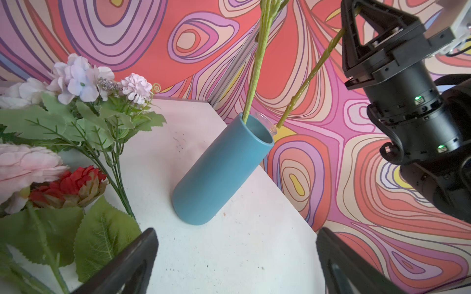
Query: What's the overall length of the blue vase?
1: 0.221 m
2: 0.437 m
Result: 1
Query: Does a 0.04 m opening suffice to grasp the blue vase across its width?
1: Yes
2: No
Result: 2
Query: Depth to the green stem seen at column 43, row 239, please.
1: 0.042 m
2: 0.084 m
3: 0.168 m
Result: 3
Query: Estimate the real-world distance between the blue vase seen at column 229, row 160 and the green leaf seen at column 108, row 230.
1: 0.528 m
2: 0.167 m
3: 0.360 m
4: 0.245 m
Result: 2
